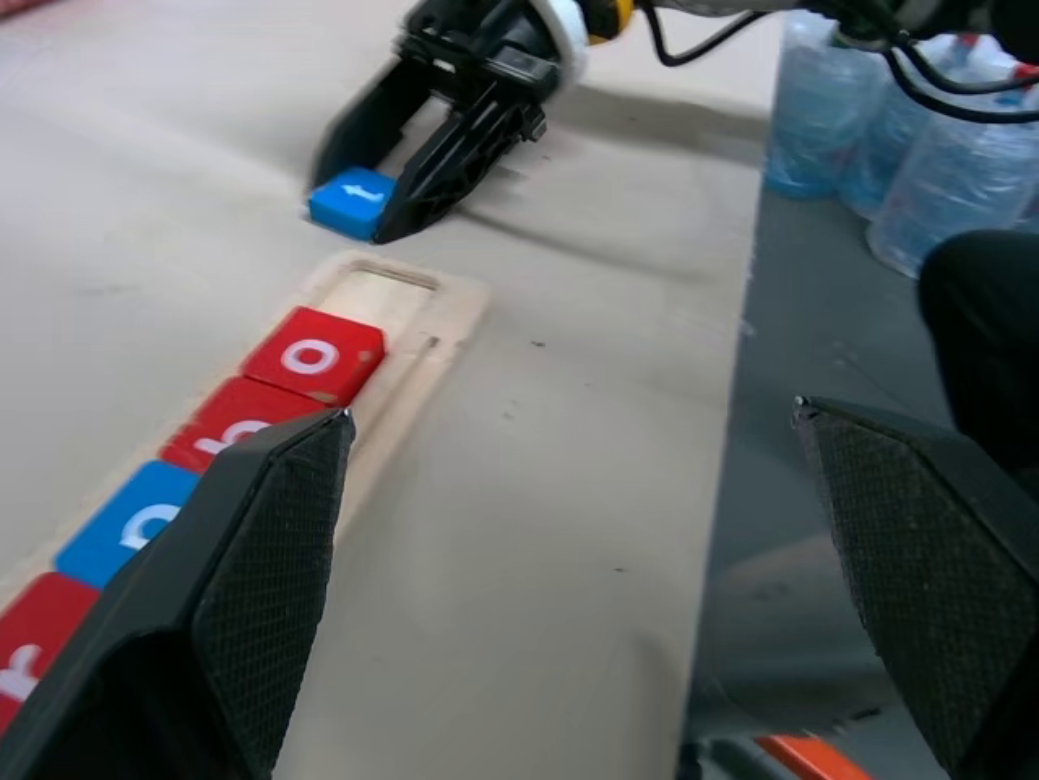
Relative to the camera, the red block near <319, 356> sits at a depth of 182 mm.
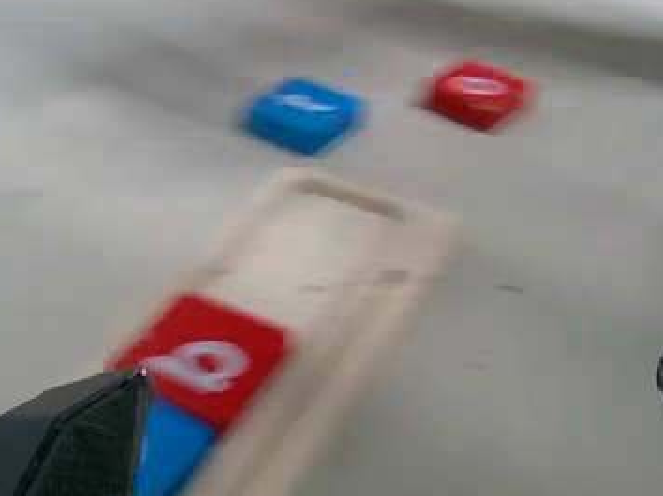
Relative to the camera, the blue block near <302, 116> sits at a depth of 242 mm.
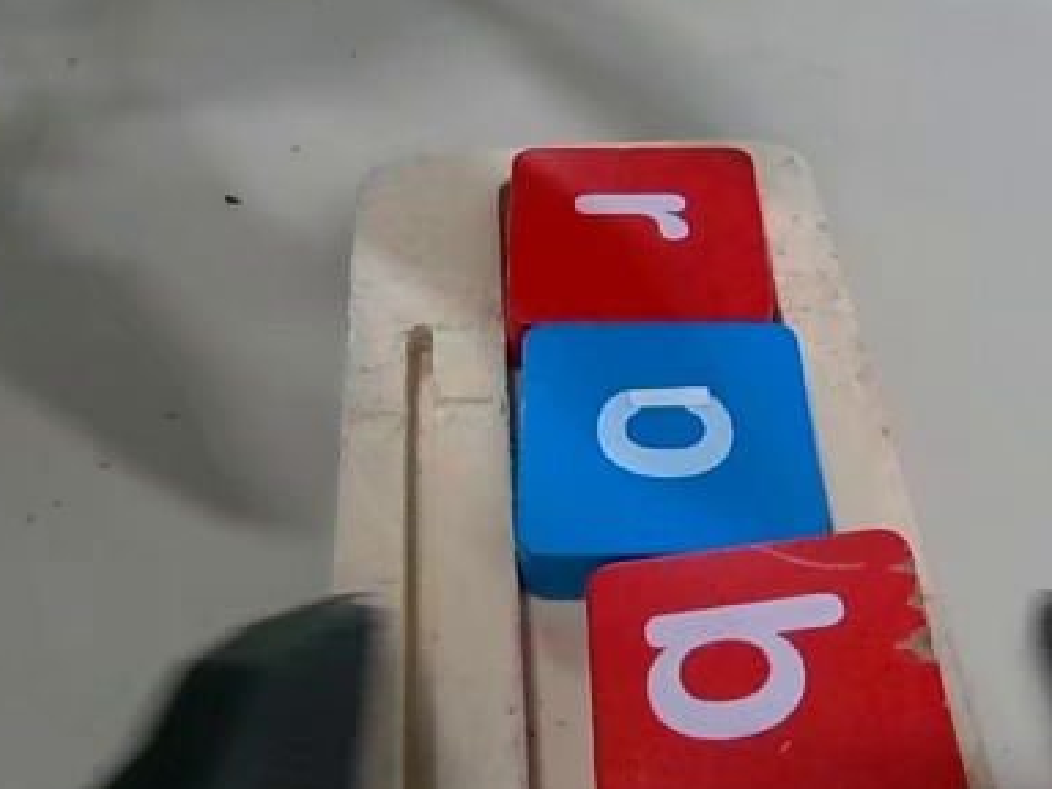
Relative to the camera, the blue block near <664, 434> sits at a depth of 112 mm.
